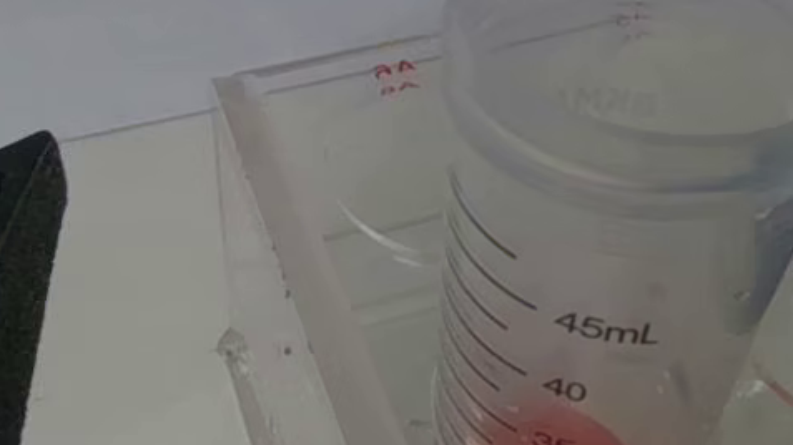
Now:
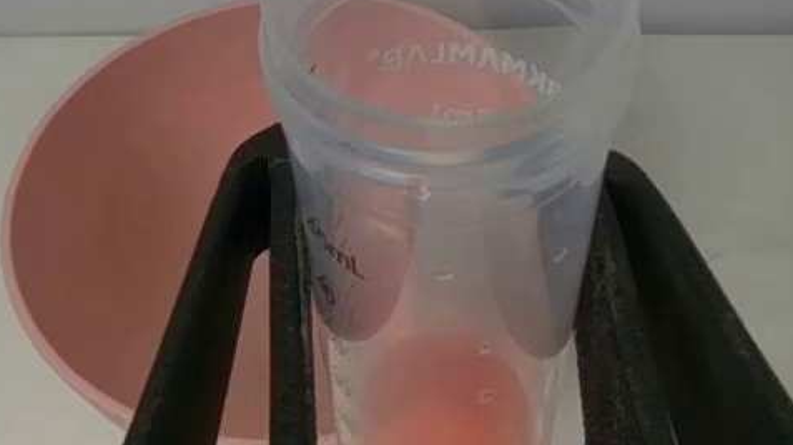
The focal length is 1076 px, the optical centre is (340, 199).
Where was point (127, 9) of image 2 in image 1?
out of view
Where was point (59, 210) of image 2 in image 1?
out of view
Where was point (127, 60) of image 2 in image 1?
out of view
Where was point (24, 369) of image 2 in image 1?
out of view
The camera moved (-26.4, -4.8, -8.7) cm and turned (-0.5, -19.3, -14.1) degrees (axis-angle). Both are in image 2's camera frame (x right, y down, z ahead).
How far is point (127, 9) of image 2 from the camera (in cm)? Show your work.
In image 1: out of view, so can't triangulate
Estimated depth ~ 41.8 cm
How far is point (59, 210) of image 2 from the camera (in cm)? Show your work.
In image 1: out of view, so can't triangulate
Estimated depth ~ 30.3 cm
